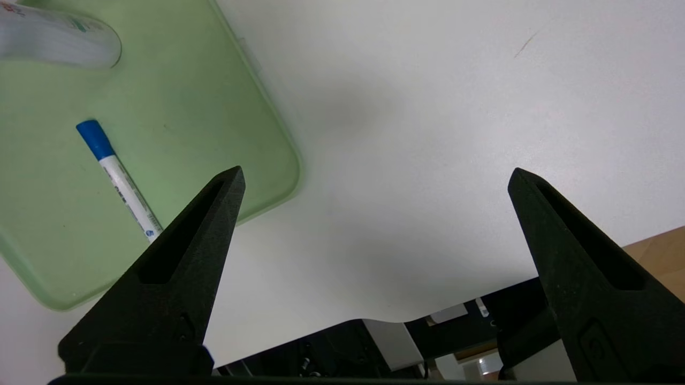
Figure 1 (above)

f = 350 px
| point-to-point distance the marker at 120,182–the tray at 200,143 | 9cm |
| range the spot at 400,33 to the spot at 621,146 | 20cm |
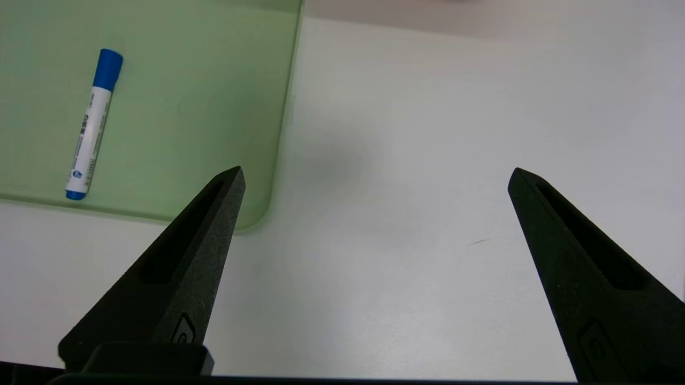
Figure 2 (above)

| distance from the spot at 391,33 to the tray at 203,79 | 19cm |
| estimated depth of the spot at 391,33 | 35cm |
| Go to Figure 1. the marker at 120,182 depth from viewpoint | 34cm |
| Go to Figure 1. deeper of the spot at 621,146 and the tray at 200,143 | the tray at 200,143 |
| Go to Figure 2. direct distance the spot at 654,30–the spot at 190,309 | 50cm |
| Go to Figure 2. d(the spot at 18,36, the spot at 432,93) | 42cm |
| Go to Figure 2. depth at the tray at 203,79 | 34cm |
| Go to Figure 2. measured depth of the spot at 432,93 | 35cm |
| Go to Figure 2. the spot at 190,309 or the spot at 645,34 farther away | the spot at 645,34 |
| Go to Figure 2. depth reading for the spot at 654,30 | 36cm |
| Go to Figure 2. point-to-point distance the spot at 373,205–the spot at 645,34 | 34cm |
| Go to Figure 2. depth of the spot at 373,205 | 33cm |
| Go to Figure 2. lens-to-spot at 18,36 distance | 34cm |
